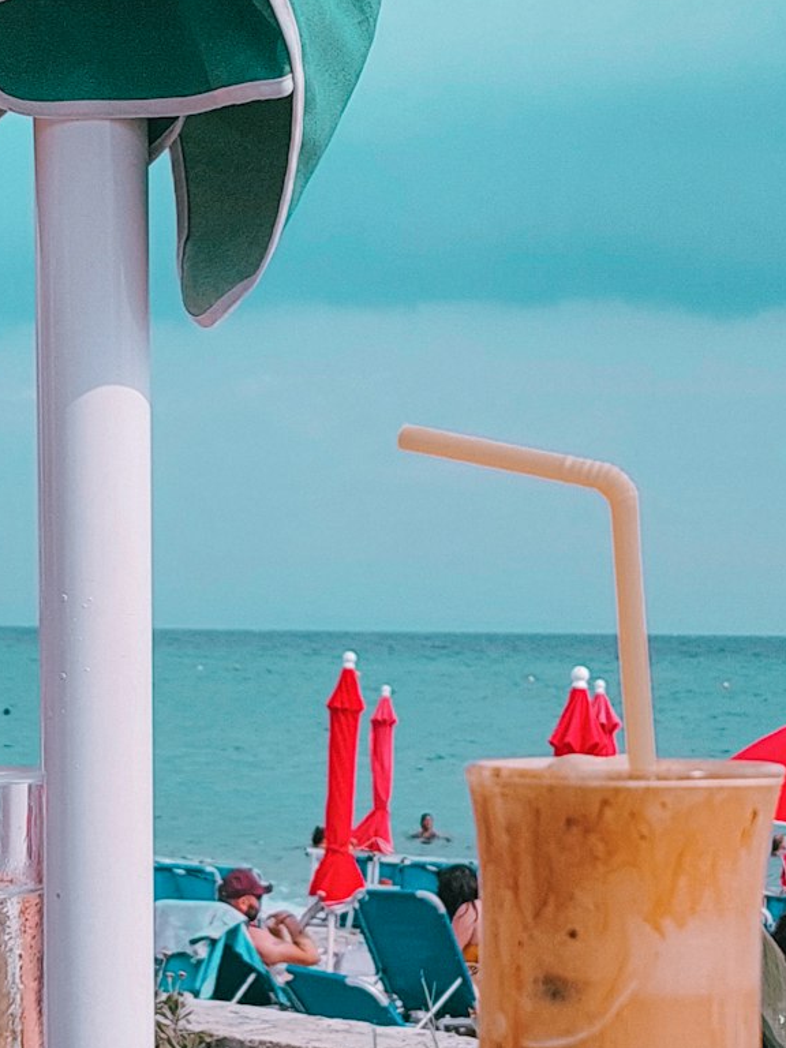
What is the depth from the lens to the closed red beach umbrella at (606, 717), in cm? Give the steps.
Edge pixels: (599, 679), (616, 755)
True span across the line of sight ≈ 34.2 cm
Span in the image = √((616 - 599)² + (755 - 679)²) = 78 px
Focal length ≈ 1930 px
Depth = focal length × true span / span in the image = 1930 × 34.2 / 78 = 846.2 cm
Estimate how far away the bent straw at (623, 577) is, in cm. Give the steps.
Edge pixels: (405, 425), (654, 767)
True span across the line of sight ≈ 16.1 cm
Span in the image = √((654 - 405)² + (767 - 425)²) = 423 px
Depth = focal length × true span / span in the image = 1930 × 16.1 / 423 = 73.5 cm
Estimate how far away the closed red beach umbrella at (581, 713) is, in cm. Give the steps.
Edge pixels: (575, 666), (601, 757)
True span across the line of sight ≈ 40.1 cm
Span in the image = √((601 - 575)² + (757 - 666)²) = 95 px
Depth = focal length × true span / span in the image = 1930 × 40.1 / 95 = 814.7 cm
